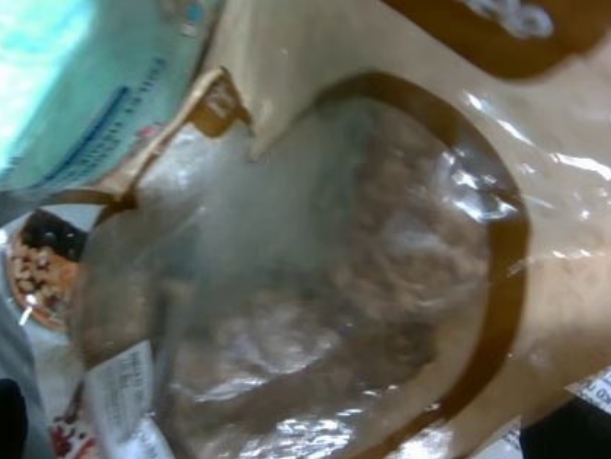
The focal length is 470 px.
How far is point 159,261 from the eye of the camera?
14.8 centimetres

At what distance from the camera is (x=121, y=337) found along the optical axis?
135mm

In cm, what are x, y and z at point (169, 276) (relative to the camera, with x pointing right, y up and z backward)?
(-4.2, -1.4, -14.3)

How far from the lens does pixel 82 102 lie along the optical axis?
120 mm

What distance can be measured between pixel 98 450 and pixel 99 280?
5.3 centimetres

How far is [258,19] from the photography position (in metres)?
0.152

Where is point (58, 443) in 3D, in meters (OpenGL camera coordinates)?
(-0.083, -0.072, -0.151)

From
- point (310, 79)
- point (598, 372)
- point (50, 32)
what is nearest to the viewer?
point (50, 32)

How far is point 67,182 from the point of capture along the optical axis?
0.143m

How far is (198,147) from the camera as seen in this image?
0.528 feet

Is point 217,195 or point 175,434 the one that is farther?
point 217,195

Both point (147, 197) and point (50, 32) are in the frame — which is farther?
point (147, 197)

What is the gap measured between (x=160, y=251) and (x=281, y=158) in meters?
0.049

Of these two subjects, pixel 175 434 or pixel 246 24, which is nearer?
pixel 175 434

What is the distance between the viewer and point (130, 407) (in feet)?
0.399

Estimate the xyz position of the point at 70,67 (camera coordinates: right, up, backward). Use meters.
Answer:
(-0.056, 0.038, -0.108)

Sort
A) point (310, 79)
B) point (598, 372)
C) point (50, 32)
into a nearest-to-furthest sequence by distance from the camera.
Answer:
point (50, 32), point (598, 372), point (310, 79)

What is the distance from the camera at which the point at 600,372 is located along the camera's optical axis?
125mm

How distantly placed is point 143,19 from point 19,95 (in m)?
0.037

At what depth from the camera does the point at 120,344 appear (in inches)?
5.26

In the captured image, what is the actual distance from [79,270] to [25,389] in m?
0.081
